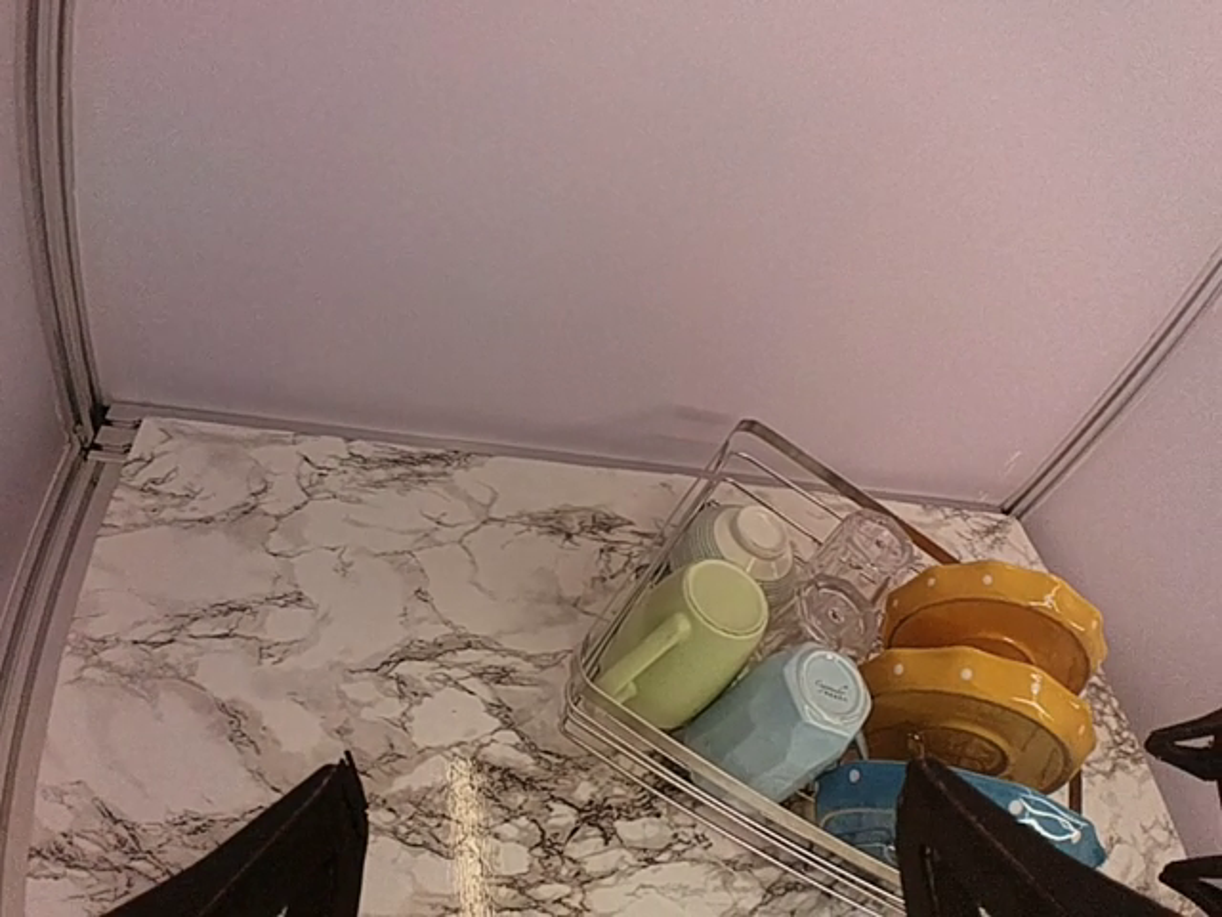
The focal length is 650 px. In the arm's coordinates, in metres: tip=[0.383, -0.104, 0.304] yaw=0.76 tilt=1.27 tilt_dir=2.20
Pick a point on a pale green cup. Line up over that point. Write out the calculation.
Pale green cup: pixel (684, 640)
Where the gripper would land: below the image
Error right in the image ≈ 0.108 m
Error up in the image ≈ 0.159 m
Image right, in the arm's axes = (cos(yaw), sin(yaw)) = (cos(0.76), sin(0.76)) = (0.725, 0.689)
Image up, in the arm's axes = (-sin(yaw), cos(yaw)) = (-0.689, 0.725)
Move = error right × image right + error up × image up = 0.108 × (0.725, 0.689) + 0.159 × (-0.689, 0.725) = (-0.031, 0.190) m
Target = tip + move = (0.383, -0.104) + (-0.031, 0.190) = (0.352, 0.086) m
Distance to move = √((-0.031)² + 0.190²) = 0.193 m
Lined up before the move (within 0.02 m)? 0.193 ≥ 0.02, so no
